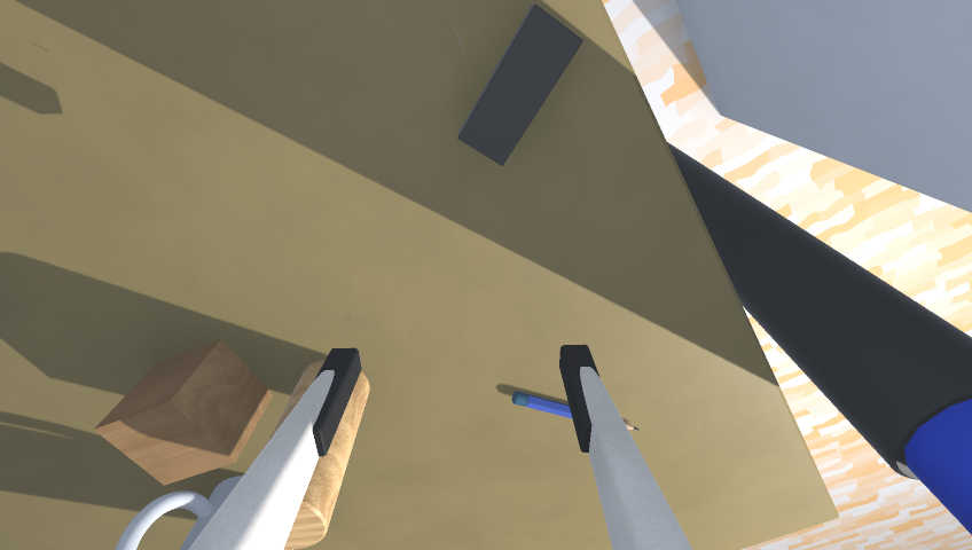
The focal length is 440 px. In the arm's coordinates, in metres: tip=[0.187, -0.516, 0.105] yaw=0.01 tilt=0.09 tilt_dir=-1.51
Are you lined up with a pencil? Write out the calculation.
Pencil: at (547, 406)
Spot straight below the gripper: (466, 253)
Gap right in the image ≈ 0.045 m
Gap up in the image ≈ -0.100 m
Image right, in the arm's axes = (cos(yaw), sin(yaw)) = (cos(0.01), sin(0.01)) = (1.000, 0.010)
Image up, in the arm's axes = (-sin(yaw), cos(yaw)) = (-0.010, 1.000)
Move = gap right × image right + gap up × image up = 0.045 × (1.000, 0.010) + (-0.100) × (-0.010, 1.000) = (0.046, -0.100) m
Goal = tip + move = (0.187, -0.516) + (0.046, -0.100) = (0.233, -0.616) m
Distance to move = √(0.046² + (-0.100)²) = 0.110 m
Lined up (within 0.02 m)? 0.110 ≥ 0.02, so no
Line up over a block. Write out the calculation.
Block: at (519, 85)
Spot straight below the gripper: (466, 253)
Gap right in the image ≈ 0.024 m
Gap up in the image ≈ 0.079 m
Image right, in the arm's axes = (cos(yaw), sin(yaw)) = (cos(0.01), sin(0.01)) = (1.000, 0.010)
Image up, in the arm's axes = (-sin(yaw), cos(yaw)) = (-0.010, 1.000)
Move = gap right × image right + gap up × image up = 0.024 × (1.000, 0.010) + 0.079 × (-0.010, 1.000) = (0.023, 0.079) m
Goal = tip + move = (0.187, -0.516) + (0.023, 0.079) = (0.210, -0.437) m
Distance to move = √(0.023² + 0.079²) = 0.082 m
Lined up to begin with (within 0.02 m)? 0.082 ≥ 0.02, so no
